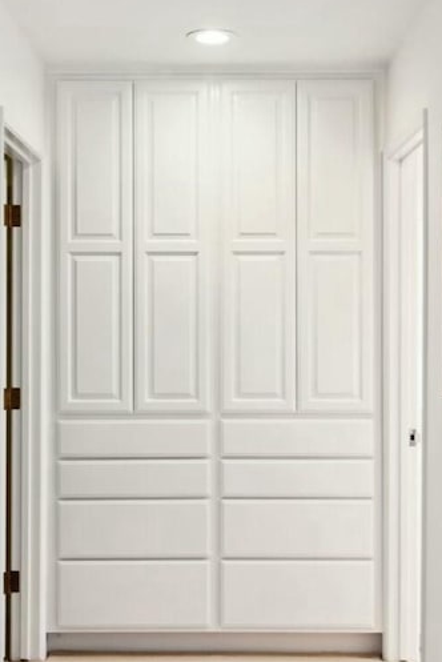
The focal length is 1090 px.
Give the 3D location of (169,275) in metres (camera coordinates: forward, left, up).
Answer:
(4.78, 0.22, 0.25)

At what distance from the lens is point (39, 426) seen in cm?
463

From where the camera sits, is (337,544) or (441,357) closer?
(441,357)

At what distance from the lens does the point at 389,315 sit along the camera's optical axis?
469 centimetres

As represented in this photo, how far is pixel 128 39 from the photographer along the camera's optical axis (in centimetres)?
428

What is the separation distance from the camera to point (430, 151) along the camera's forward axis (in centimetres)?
361

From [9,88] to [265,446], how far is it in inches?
74.3

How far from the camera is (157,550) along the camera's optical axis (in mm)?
4760

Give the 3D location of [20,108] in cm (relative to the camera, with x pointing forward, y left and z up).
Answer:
(413, 76, 84)

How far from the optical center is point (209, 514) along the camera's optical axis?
477 cm

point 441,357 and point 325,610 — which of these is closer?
point 441,357

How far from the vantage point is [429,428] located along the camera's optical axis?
3595 mm

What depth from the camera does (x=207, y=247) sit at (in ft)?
15.7

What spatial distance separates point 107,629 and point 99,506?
53cm

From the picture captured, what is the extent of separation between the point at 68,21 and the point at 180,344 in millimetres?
1470

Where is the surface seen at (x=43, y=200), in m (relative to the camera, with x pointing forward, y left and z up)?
(4.63, 0.76, 0.56)

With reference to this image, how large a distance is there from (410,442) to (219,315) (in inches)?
38.9

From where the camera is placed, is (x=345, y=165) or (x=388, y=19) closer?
(x=388, y=19)

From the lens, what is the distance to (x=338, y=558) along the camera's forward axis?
15.6 ft

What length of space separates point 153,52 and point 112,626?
245 centimetres

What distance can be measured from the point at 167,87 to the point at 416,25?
4.06ft
